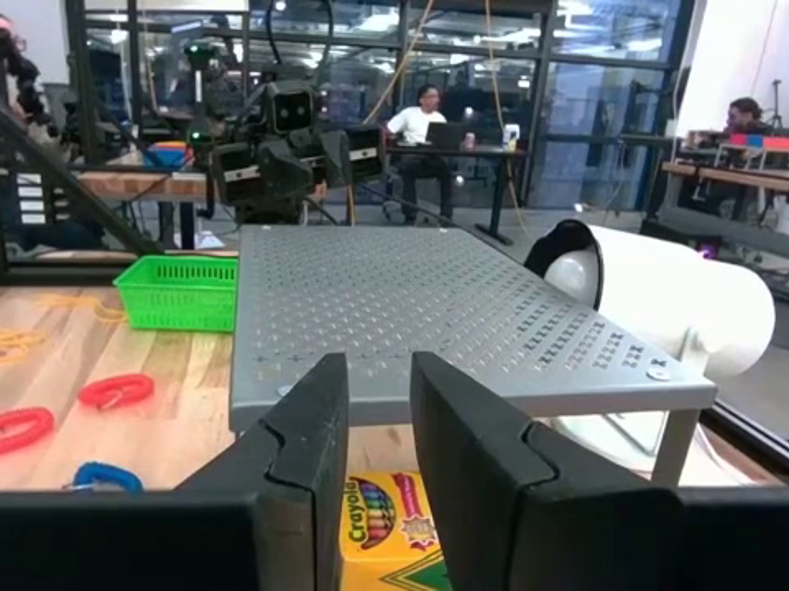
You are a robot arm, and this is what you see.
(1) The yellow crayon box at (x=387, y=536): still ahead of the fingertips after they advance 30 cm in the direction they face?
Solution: no
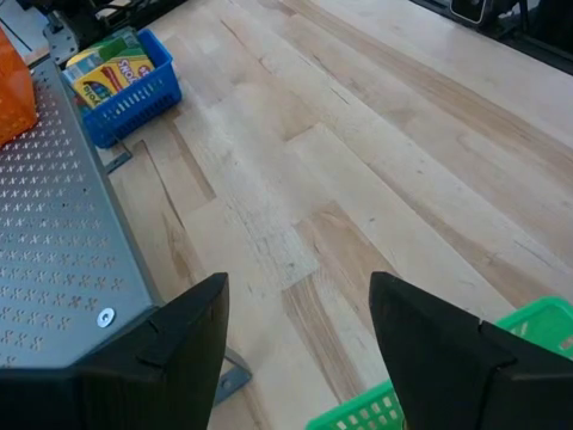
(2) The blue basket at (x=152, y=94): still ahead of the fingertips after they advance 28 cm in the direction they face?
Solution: yes
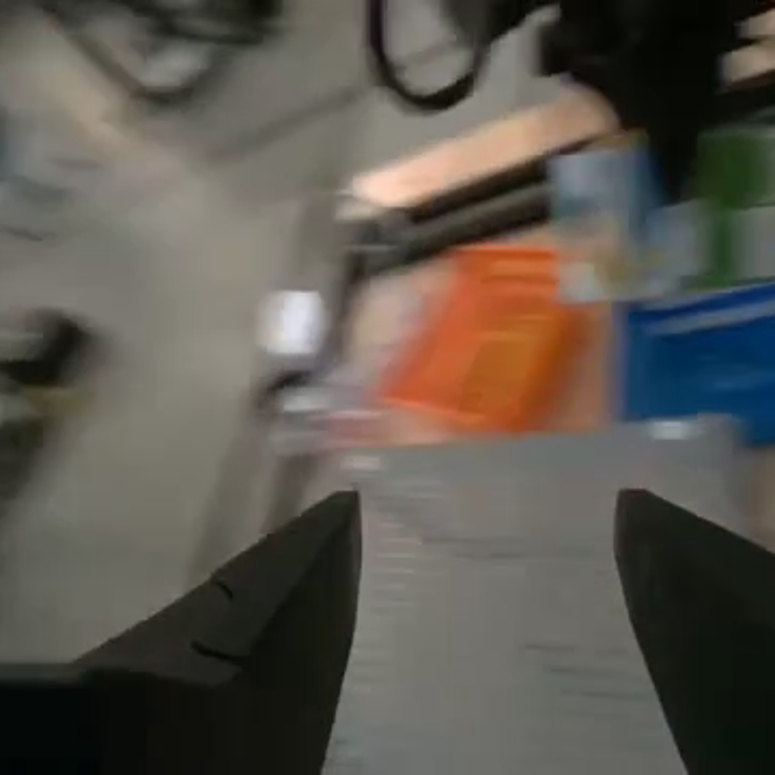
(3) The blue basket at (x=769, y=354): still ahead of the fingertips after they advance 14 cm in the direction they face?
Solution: yes
